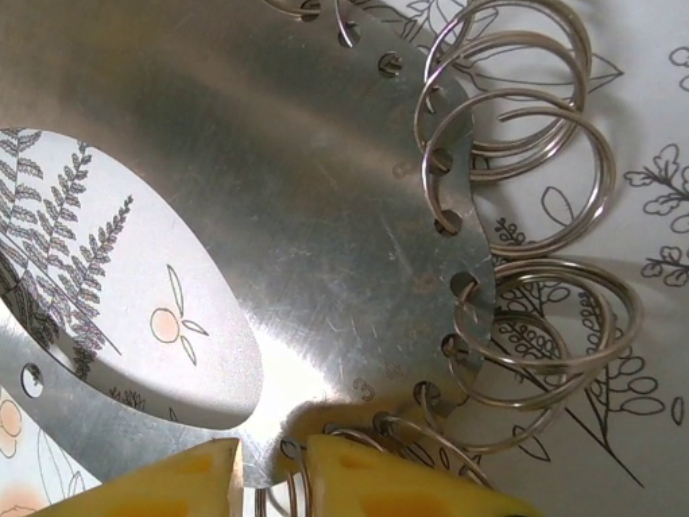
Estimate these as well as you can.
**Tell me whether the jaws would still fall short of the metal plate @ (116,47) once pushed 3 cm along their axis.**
yes

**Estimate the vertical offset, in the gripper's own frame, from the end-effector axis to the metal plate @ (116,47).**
up: 6.5 cm

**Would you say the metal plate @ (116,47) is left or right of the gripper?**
left

